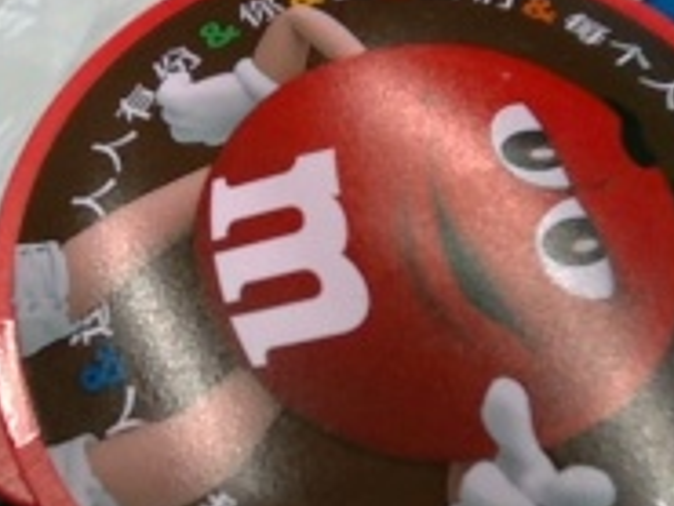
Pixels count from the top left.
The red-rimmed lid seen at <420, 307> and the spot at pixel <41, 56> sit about 205 mm from each other.
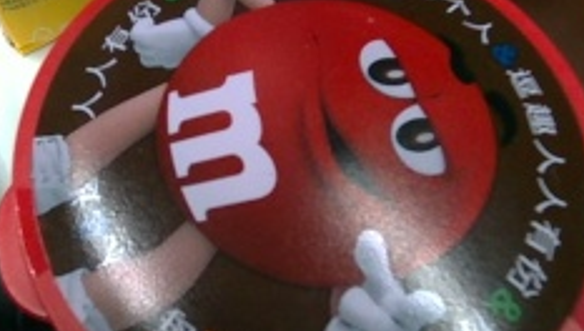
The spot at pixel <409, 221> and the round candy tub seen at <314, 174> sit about 10 mm from each other.
